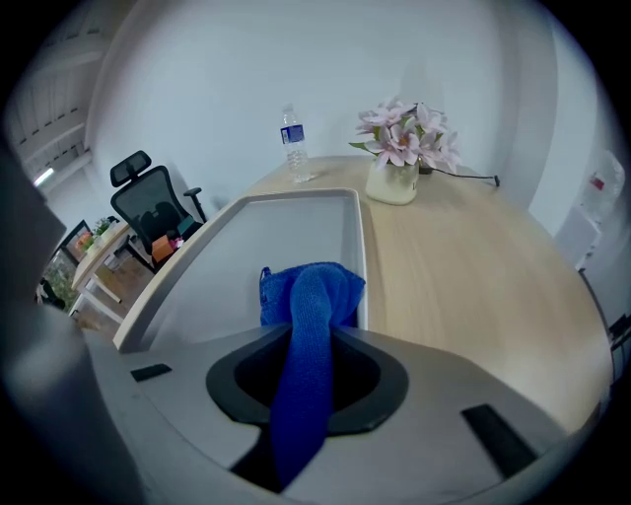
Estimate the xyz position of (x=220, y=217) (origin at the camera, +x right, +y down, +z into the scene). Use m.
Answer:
(-0.182, -0.067, 0.262)

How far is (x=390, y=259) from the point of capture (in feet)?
0.56

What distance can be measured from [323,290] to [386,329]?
7.1 cm

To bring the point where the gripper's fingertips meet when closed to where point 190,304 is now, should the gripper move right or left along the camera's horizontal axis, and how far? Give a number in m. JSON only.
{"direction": "left", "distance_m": 0.142}

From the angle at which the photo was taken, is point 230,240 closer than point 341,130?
Yes

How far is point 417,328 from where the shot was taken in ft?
0.36

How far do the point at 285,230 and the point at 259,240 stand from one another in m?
0.04

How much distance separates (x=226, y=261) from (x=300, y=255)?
107mm

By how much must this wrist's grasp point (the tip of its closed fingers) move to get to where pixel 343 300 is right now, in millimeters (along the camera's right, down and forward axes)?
(32, -14, 7)

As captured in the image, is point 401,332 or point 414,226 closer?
point 401,332

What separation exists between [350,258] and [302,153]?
1.195 ft

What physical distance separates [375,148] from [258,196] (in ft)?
0.83

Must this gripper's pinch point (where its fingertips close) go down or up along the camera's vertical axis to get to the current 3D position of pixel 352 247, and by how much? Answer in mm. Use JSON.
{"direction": "up", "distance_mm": 59}

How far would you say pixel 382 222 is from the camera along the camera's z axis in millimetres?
230

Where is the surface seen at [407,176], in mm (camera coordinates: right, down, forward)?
(175, -139, 229)

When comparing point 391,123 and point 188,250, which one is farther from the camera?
point 188,250

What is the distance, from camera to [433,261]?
15.8 centimetres

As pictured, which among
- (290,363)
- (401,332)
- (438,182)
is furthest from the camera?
(438,182)

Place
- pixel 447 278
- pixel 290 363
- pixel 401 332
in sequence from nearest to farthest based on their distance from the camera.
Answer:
1. pixel 290 363
2. pixel 401 332
3. pixel 447 278

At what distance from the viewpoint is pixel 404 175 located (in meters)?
0.23

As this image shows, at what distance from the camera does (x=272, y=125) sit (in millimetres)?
653

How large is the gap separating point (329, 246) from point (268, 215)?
146mm

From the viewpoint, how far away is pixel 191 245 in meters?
0.21

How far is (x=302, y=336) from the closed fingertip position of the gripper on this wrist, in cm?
2.6

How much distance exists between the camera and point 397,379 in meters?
0.04

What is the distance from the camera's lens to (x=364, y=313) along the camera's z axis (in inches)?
4.64

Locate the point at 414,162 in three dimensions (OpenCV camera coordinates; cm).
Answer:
(15.2, -13.3, 17.6)
